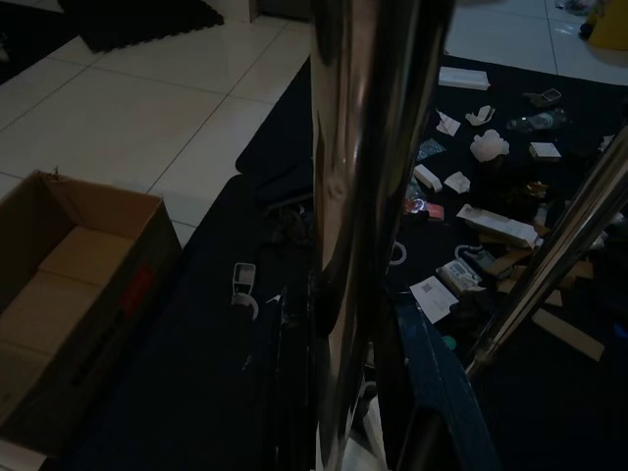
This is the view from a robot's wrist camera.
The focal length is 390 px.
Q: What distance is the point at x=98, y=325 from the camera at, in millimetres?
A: 650 millimetres
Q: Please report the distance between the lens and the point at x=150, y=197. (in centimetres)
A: 76.1 centimetres
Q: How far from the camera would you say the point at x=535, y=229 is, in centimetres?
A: 94.9 centimetres
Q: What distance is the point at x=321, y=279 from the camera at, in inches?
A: 3.2 inches
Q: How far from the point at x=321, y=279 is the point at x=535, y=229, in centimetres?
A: 100.9 centimetres
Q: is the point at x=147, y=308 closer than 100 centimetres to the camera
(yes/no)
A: yes
